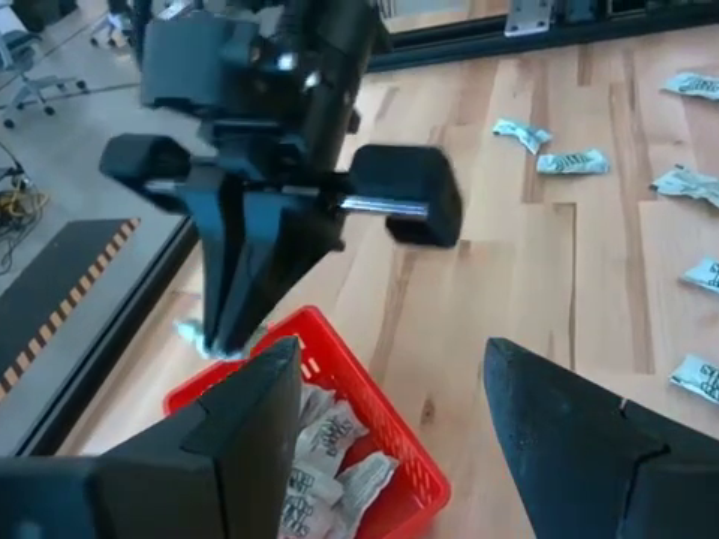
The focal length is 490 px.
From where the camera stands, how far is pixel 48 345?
1857 mm

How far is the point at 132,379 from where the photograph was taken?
393 mm

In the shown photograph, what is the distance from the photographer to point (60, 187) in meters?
2.717

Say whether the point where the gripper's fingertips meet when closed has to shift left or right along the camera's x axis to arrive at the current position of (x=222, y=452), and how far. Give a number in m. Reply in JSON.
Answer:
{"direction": "left", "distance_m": 0.025}

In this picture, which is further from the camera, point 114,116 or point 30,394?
point 114,116

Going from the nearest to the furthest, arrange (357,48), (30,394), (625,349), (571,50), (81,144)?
(357,48)
(625,349)
(571,50)
(30,394)
(81,144)

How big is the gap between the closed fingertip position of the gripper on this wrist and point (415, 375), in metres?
0.223

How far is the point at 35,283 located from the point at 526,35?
2286 mm

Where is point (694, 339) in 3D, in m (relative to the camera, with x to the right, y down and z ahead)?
(0.199, 0.041, 0.290)

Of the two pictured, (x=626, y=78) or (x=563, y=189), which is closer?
(x=563, y=189)

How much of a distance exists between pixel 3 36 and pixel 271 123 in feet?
15.291

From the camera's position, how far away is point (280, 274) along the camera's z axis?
0.761ft

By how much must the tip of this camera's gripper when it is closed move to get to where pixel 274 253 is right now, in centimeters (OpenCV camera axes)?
(-4.7, -2.7, 11.2)

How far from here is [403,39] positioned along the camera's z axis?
652 mm

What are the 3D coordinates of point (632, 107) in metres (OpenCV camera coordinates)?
(0.254, -0.151, 0.454)

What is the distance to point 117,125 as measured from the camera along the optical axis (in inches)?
122.85

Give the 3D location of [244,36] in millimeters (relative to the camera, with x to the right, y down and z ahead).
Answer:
(-41, -83, 172)

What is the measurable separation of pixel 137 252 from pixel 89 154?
1.218 m

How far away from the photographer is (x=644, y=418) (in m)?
0.069

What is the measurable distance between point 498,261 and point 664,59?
0.311 metres

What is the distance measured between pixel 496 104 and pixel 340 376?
14.05 inches

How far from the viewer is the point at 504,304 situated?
13.56 inches

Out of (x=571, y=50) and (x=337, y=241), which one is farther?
(x=571, y=50)

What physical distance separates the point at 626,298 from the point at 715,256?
2.60 inches

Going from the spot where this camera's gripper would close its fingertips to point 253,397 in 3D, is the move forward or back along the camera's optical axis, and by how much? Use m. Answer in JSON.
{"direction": "back", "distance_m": 0.035}

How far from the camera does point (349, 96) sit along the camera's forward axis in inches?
9.60

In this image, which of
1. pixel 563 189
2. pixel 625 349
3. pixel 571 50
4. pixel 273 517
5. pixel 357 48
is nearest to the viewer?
pixel 273 517
